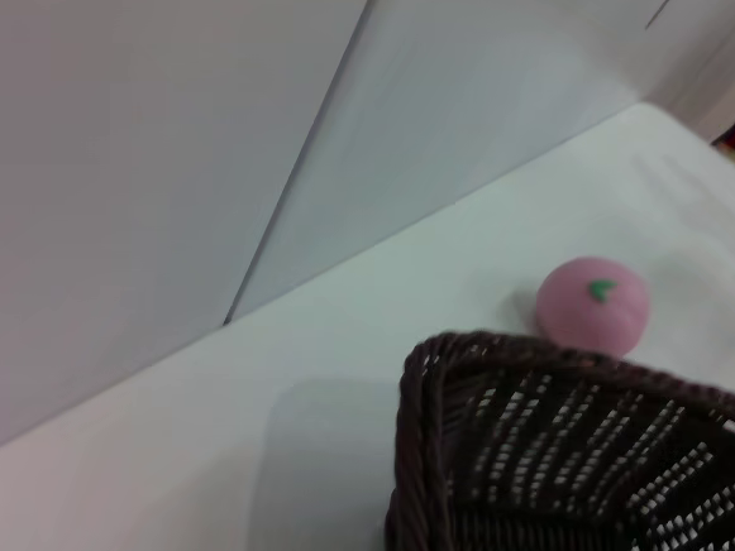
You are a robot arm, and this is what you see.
When the basket at column 576, row 468 and the peach at column 591, row 303 are compared by distance to the camera, the closer is the basket.
When the plain grey wall at column 160, row 128 and the table at column 285, row 379 are compared by distance to the camera, the closer is the plain grey wall.
When pixel column 400, row 339 and pixel column 96, row 163 are compared by distance to the camera, the closer is pixel column 96, row 163.
When pixel column 542, row 200 and pixel column 280, row 82 are compared by distance to the camera, the closer is pixel column 280, row 82.
When pixel column 119, row 472 and pixel column 654, row 145 are compared by distance to the camera, the closer is pixel column 119, row 472.
Judging by eye, pixel column 206, row 533 is 12.4 inches from the camera.
The 3D distance between the plain grey wall at column 160, row 128 and the table at column 285, row 379 comes to 7.0 inches.
